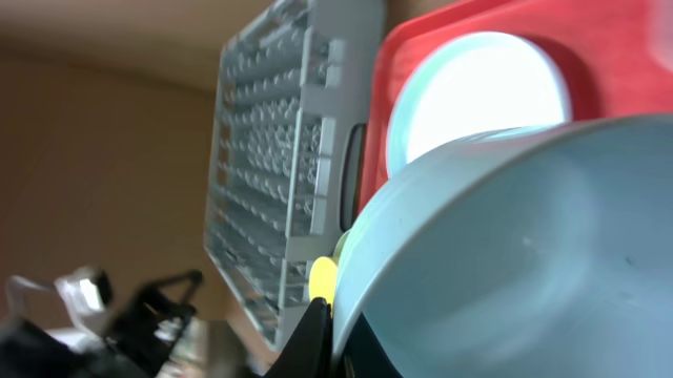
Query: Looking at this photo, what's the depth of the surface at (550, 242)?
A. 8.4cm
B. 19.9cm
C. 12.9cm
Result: C
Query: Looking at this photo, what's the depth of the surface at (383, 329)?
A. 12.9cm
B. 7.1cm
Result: A
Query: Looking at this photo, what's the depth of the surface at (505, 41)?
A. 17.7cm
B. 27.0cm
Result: B
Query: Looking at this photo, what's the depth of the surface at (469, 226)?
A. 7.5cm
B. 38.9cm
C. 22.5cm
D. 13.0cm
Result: D
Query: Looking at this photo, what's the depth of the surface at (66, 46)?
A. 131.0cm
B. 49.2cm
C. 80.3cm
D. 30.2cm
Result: C
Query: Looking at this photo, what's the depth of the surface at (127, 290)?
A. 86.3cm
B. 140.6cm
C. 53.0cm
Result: A
